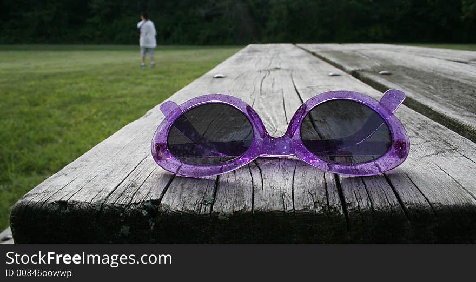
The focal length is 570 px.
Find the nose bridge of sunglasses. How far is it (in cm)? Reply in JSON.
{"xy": [276, 146], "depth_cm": 30.2}
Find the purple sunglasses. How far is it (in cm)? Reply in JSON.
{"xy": [304, 139], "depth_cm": 30.7}
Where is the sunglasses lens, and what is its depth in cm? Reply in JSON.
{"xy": [345, 132], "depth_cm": 32.1}
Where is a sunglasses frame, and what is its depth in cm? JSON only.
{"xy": [287, 139], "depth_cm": 30.1}
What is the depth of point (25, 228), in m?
0.268
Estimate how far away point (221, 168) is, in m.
0.293
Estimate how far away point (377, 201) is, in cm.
26.4
